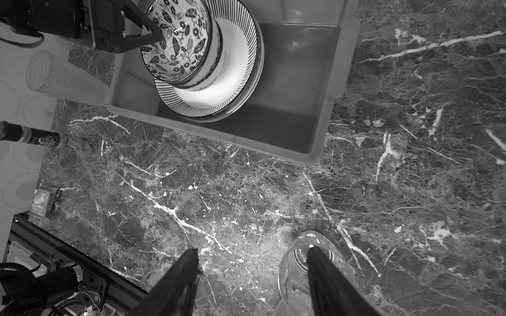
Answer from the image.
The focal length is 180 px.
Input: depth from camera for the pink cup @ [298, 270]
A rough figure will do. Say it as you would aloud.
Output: two hundred eighty-three millimetres
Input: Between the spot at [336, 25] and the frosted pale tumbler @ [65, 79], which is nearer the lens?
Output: the spot at [336, 25]
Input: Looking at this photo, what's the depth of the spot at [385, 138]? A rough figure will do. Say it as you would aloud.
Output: two hundred sixty-seven millimetres
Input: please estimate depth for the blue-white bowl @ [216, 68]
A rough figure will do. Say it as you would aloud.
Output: two hundred sixty-five millimetres
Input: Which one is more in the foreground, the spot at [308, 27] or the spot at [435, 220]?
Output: the spot at [435, 220]
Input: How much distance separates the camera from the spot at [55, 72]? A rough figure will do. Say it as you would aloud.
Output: three hundred forty-eight millimetres
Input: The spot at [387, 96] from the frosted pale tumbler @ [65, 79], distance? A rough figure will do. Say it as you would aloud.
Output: six hundred three millimetres
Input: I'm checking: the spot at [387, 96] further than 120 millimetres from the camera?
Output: yes
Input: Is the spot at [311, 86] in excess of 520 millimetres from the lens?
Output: no
